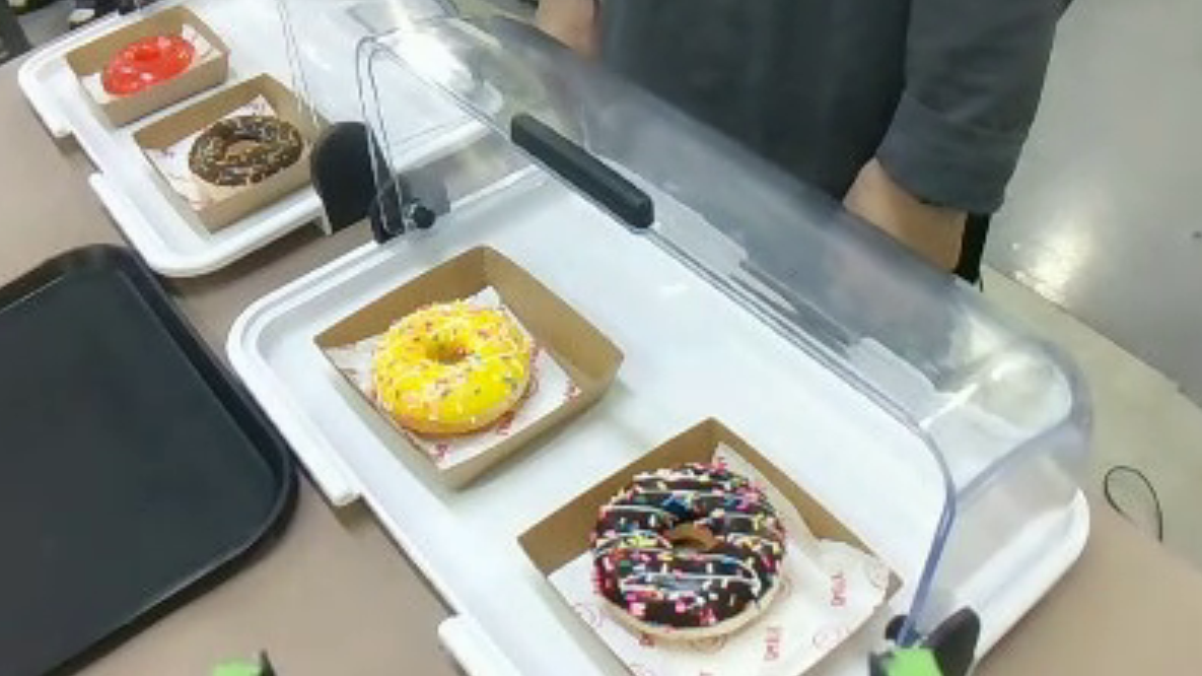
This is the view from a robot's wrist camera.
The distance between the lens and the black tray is 64 cm.
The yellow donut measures 9 cm across.
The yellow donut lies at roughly 62 cm from the camera.
